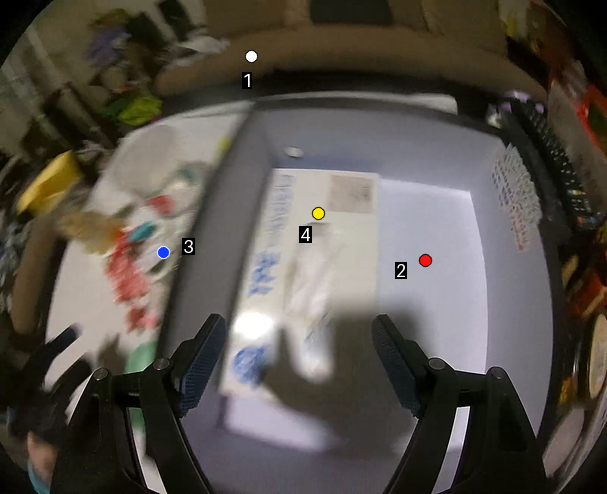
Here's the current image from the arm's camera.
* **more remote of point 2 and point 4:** point 4
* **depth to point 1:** 65 cm
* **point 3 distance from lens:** 26 cm
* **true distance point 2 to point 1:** 93 cm
